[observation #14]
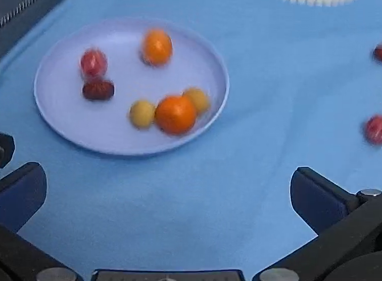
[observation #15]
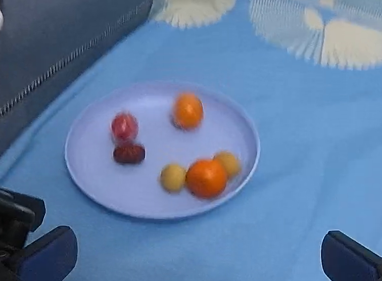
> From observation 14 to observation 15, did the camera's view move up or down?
Up.
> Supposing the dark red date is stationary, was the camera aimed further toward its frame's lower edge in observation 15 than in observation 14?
No.
